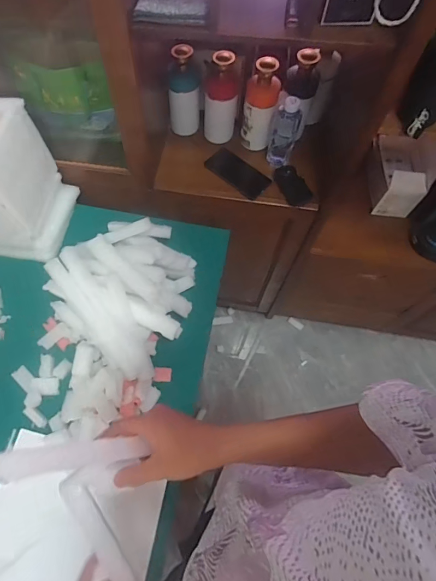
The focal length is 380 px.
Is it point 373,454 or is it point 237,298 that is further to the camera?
point 237,298

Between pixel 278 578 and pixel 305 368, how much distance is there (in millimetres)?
1356

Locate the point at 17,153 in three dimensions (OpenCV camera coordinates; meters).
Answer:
(-0.394, -0.273, 0.676)

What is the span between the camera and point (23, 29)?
719 mm

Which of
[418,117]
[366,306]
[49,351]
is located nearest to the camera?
[418,117]

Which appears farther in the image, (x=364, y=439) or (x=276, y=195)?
(x=276, y=195)

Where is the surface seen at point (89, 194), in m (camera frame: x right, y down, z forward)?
(-0.345, -0.261, 0.947)

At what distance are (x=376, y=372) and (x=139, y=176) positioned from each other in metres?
1.23

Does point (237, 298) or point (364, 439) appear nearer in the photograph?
point (364, 439)

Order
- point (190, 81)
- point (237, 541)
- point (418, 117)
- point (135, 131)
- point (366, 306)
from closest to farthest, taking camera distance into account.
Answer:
point (237, 541) → point (418, 117) → point (135, 131) → point (190, 81) → point (366, 306)

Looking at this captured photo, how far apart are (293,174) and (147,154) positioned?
351mm

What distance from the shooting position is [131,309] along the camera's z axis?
2.335ft

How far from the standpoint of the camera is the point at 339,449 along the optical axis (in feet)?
1.43

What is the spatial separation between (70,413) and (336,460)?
1.670 feet

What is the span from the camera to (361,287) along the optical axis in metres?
1.39

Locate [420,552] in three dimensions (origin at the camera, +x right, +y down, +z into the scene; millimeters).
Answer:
(99, 128, 220)

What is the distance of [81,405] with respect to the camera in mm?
734

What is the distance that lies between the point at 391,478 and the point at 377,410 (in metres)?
0.10

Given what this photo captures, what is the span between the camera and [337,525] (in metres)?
0.27

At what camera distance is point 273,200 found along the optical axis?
915 millimetres

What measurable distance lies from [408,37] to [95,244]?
2.091 feet

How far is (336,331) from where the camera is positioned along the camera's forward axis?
162.8cm

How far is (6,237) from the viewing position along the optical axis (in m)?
0.80
